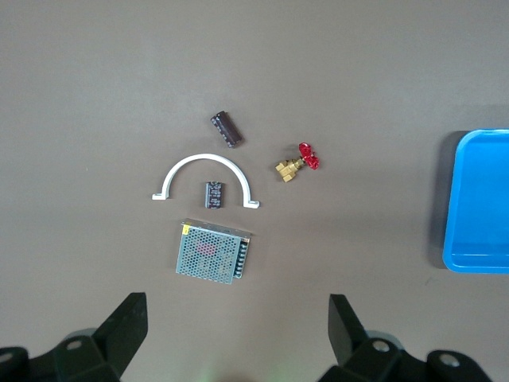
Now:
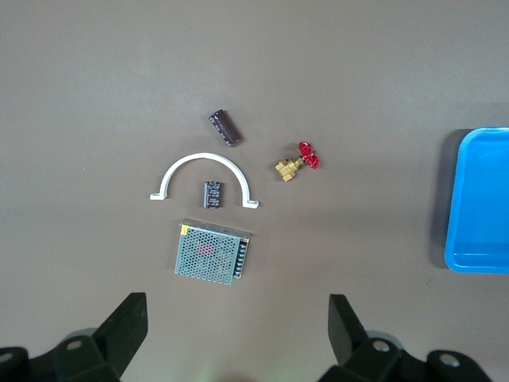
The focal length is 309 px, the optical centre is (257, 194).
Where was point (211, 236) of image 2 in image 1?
[213, 236]
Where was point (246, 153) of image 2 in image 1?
[247, 153]
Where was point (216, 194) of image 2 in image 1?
[217, 194]
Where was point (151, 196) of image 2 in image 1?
[153, 197]
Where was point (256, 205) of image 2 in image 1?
[257, 205]
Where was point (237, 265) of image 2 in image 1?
[238, 265]
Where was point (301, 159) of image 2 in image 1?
[301, 160]
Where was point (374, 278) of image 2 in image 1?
[374, 279]
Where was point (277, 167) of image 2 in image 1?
[277, 168]
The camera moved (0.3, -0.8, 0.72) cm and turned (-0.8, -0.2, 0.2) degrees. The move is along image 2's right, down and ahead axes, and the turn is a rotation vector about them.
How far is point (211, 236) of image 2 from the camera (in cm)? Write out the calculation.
In image 1: (213, 236)
Lens distortion: small
Corrected for the turn = (213, 236) rotated by (0.8, 0.2, -0.2) degrees = (214, 232)
Disparity in y = 232 - 236 = -4 px, too small to triangulate
Depth by eye ≈ 56.2 cm
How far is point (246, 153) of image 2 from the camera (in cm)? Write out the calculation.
In image 1: (247, 153)
Lens distortion: small
Corrected for the turn = (247, 153) rotated by (0.8, 0.2, -0.2) degrees = (248, 149)
Disparity in y = 149 - 153 = -4 px, too small to triangulate
Depth by eye ≈ 56.5 cm
